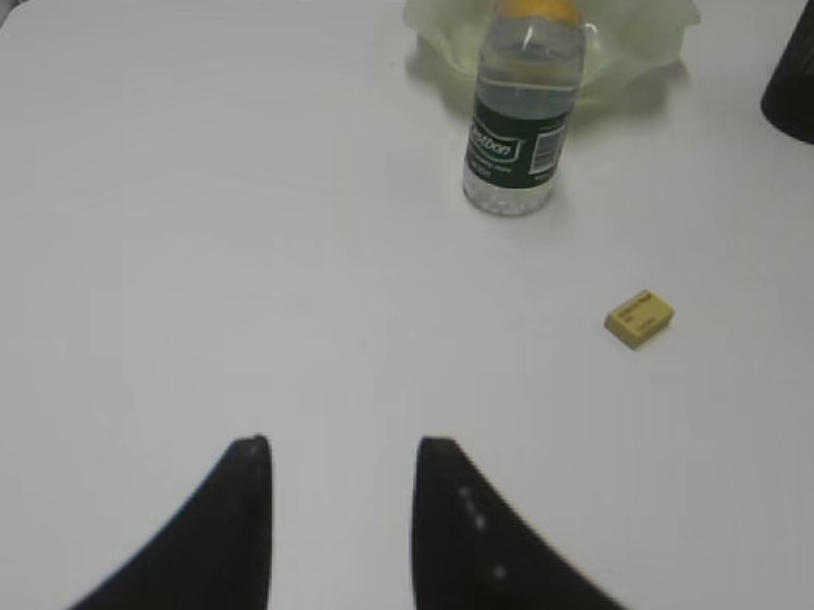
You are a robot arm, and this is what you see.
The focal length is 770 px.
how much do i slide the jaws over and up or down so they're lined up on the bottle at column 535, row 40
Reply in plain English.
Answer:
0.111 metres to the right and 0.047 metres up, then it's aligned.
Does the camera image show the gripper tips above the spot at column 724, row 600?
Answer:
Yes.
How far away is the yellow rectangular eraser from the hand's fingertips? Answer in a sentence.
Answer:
The gap is 0.356 metres.
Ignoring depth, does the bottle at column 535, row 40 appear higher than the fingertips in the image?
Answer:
Yes.
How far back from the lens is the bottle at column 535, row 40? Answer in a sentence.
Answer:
I'd estimate 0.424 metres.
